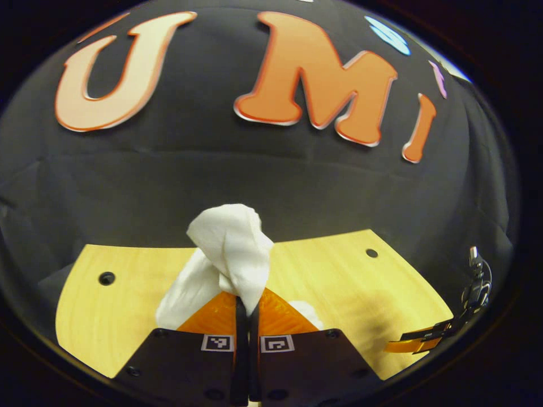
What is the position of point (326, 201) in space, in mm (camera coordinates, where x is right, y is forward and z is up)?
(142, 449, 6)

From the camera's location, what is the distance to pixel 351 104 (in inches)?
11.40

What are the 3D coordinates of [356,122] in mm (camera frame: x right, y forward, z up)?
(185, 321, 193)

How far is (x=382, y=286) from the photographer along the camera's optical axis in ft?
1.074

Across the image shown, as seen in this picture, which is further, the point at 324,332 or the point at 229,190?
the point at 229,190

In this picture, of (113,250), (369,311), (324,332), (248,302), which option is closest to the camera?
(324,332)

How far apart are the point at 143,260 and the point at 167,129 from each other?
16.00 inches

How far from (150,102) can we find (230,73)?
0.465ft

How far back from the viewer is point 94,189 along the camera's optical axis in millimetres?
257

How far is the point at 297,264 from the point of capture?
412 millimetres

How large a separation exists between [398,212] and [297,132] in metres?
0.537

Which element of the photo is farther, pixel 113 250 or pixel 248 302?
pixel 113 250

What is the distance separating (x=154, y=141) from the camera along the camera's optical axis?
24.9cm

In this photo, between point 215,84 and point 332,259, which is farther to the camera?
point 332,259

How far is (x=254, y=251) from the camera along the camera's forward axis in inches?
4.57

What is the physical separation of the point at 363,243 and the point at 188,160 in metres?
0.506

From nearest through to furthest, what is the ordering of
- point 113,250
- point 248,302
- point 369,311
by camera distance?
1. point 248,302
2. point 369,311
3. point 113,250

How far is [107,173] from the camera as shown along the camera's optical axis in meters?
0.248

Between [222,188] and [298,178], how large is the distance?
0.164 metres

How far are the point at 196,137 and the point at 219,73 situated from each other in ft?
0.446

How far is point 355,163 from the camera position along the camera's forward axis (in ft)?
1.282

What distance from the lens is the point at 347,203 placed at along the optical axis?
474mm

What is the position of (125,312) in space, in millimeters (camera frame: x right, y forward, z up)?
(-328, 239, -291)
